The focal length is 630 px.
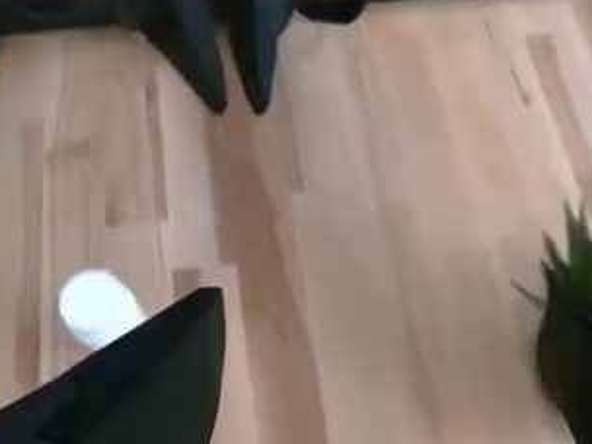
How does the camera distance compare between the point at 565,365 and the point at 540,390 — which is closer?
the point at 565,365

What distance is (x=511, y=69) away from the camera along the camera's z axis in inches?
20.60

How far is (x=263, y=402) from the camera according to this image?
1.350ft

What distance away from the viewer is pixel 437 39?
534 mm

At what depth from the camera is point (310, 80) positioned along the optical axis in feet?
1.689

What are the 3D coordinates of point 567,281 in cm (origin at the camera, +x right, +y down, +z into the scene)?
(15.7, 3.4, 35.7)

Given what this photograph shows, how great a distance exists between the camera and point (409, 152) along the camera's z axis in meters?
0.488

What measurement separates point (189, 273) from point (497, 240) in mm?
223

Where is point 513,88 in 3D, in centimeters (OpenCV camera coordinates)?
(18.2, -11.1, 51.5)

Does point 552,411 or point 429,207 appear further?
point 429,207

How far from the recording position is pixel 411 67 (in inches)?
20.55

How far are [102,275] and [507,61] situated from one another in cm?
37.0

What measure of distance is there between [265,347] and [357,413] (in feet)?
0.241

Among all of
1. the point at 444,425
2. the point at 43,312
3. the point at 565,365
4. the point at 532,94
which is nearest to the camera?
the point at 565,365

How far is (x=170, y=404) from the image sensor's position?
80 mm

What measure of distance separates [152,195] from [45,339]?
0.122 metres

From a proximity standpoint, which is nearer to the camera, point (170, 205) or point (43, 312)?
point (43, 312)

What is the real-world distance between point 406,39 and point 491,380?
0.289 meters

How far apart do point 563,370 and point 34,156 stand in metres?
0.457

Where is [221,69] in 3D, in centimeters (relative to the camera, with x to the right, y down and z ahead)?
(-3.1, -6.4, 26.5)

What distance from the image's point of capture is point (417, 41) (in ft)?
1.751

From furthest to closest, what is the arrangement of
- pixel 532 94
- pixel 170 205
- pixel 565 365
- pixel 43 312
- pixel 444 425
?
pixel 532 94 → pixel 170 205 → pixel 43 312 → pixel 444 425 → pixel 565 365

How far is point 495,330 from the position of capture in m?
0.432
